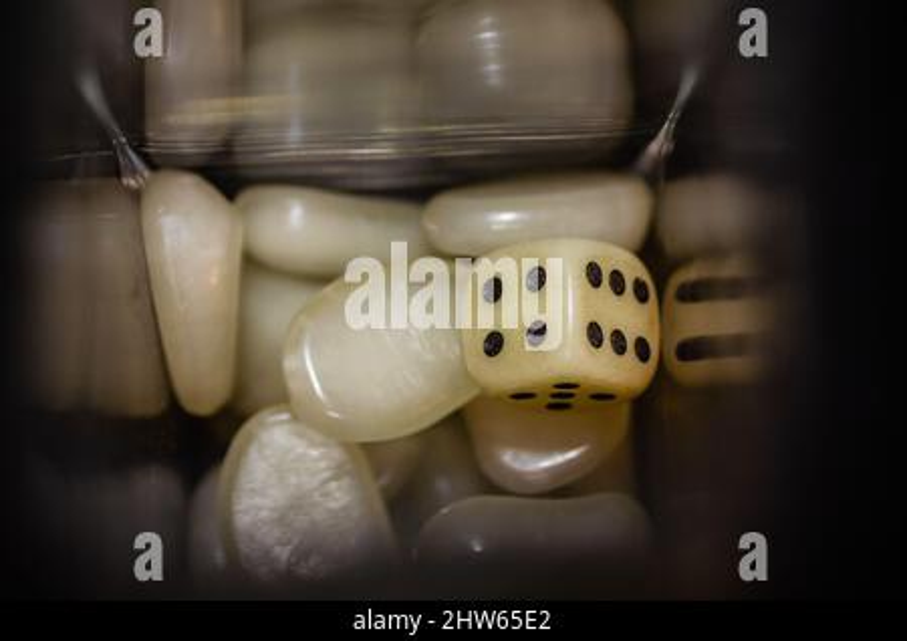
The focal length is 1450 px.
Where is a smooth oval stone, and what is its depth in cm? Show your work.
Location: (194, 285)
Edge pixels: (182, 172), (208, 414)
Span in the image = √((208 - 182)² + (414 - 172)²) = 243 px
True span ≈ 2.4 cm
Depth = focal length × true span / span in the image = 1450 × 2.4 / 243 = 14.3 cm
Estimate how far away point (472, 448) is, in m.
0.145
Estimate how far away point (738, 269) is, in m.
0.141
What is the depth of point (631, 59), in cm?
14.5
